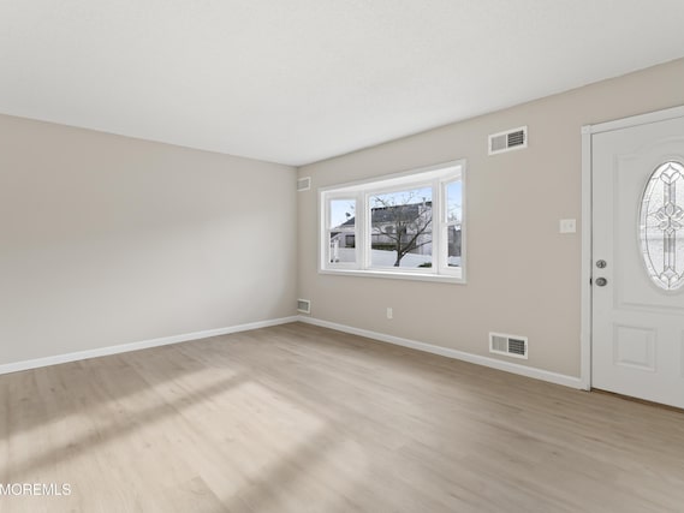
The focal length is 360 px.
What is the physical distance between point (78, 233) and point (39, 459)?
2.65m

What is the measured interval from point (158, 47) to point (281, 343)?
3443mm

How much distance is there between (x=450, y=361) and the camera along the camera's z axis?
393 cm

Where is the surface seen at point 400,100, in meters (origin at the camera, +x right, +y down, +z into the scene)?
(0.55, -1.45, 3.36)

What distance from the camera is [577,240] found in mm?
3169

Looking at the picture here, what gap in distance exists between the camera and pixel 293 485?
6.15ft

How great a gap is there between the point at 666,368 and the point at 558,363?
73 centimetres

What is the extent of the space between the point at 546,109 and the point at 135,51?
3.42 metres

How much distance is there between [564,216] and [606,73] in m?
1.16

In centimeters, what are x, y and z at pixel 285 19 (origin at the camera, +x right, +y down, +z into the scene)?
(-35, -144, 218)

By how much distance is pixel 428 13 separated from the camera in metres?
2.14

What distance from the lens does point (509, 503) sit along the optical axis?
1.74 metres

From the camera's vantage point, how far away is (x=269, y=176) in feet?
18.7

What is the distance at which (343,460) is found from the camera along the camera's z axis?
2.10 metres

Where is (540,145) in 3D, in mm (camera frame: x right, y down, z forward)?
(1832, -1023, 3364)

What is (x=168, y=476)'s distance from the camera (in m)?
1.95

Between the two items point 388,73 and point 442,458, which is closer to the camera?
point 442,458

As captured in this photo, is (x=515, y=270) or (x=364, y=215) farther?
(x=364, y=215)

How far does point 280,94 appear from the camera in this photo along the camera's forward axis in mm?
3213

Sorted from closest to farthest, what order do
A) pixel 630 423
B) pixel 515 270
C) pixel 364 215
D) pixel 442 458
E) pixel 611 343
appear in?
pixel 442 458 → pixel 630 423 → pixel 611 343 → pixel 515 270 → pixel 364 215

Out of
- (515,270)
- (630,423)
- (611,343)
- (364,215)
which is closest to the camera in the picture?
(630,423)

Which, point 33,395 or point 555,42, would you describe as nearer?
point 555,42

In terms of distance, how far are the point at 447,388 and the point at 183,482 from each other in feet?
7.15
